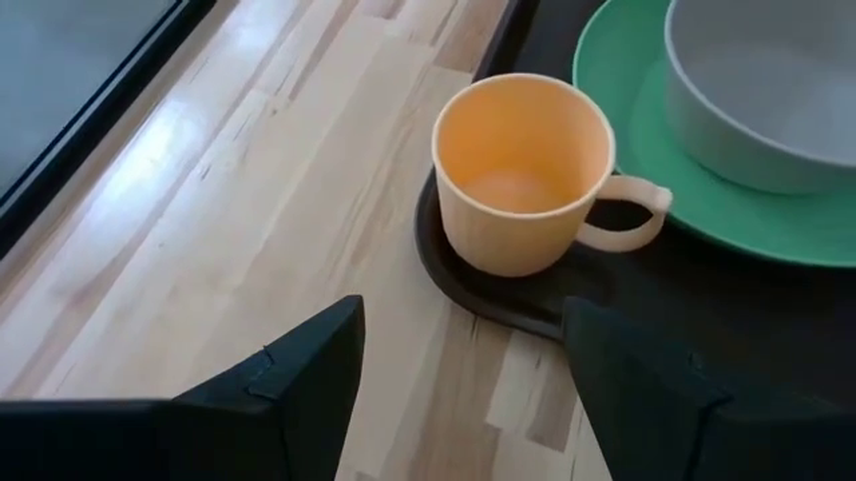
The cup at <524, 138> — how far ahead of the fingertips along the approach axis? 16 cm
Before approaching the cup at <524, 138>, how far must I move horizontally and vertically to be lined up? 4 cm right and 3 cm up
